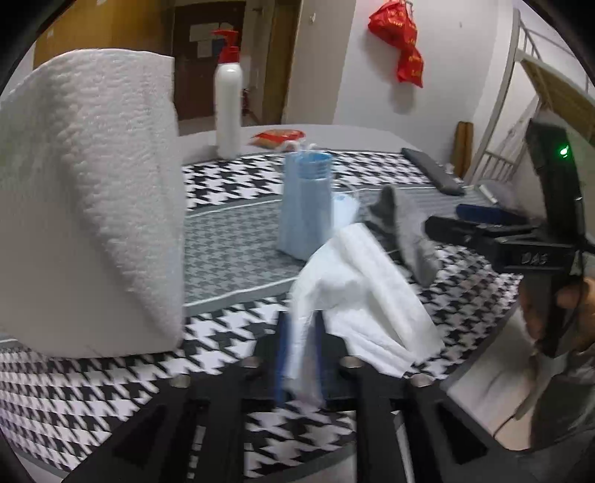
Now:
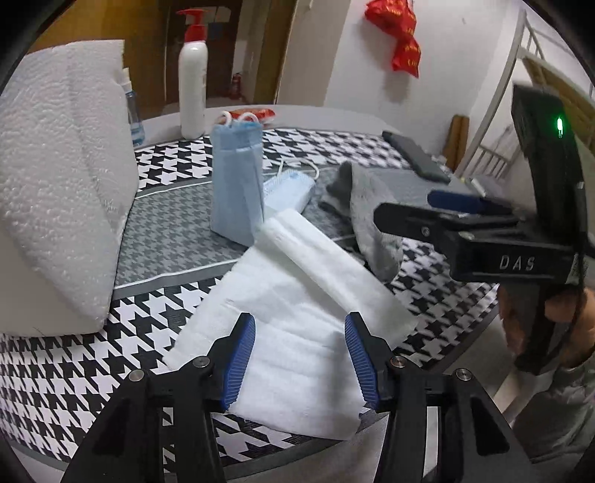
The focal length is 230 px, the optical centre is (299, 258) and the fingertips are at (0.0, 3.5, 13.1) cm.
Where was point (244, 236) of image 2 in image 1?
[308, 255]
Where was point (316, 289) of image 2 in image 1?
[373, 302]
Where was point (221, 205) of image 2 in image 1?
[292, 227]
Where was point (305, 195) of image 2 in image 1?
[354, 216]
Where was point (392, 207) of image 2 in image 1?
[439, 219]
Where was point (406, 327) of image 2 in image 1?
[445, 325]
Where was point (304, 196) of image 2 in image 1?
[353, 217]
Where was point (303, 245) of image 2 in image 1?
[366, 260]
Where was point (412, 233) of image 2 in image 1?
[456, 240]
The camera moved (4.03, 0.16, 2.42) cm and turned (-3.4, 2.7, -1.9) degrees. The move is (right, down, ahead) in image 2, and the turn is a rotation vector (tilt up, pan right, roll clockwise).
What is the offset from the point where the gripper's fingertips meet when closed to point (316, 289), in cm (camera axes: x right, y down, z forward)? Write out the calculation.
Same point in image 1: (373, 302)
Lens distortion: too large to triangulate
Depth by eye ~ 14.2 cm
Right of the camera = (x - centre x) * depth / focal length = (316 - 299) * 14.2 / 230 = 1.0 cm
Down from the camera = (y - centre y) * depth / focal length = (289 - 258) * 14.2 / 230 = 1.9 cm
Offset = (right, down, depth) - fingertips = (1.0, 1.9, 14.2) - (0.0, 3.5, 13.1) = (1.0, -1.6, 1.1) cm
If I closed now, would that point be between the fingertips? no
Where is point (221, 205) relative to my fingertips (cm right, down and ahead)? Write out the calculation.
Same point in image 1: (292, 227)
Lens distortion: too large to triangulate
Depth by eye ~ 14.8 cm
Right of the camera ~ -5.4 cm
Down from the camera ~ -3.6 cm
Offset = (right, down, depth) - fingertips = (-5.4, -3.6, 14.8) - (0.0, 3.5, 13.1) = (-5.4, -7.1, 1.7) cm
If I closed now, would that point be between the fingertips? no
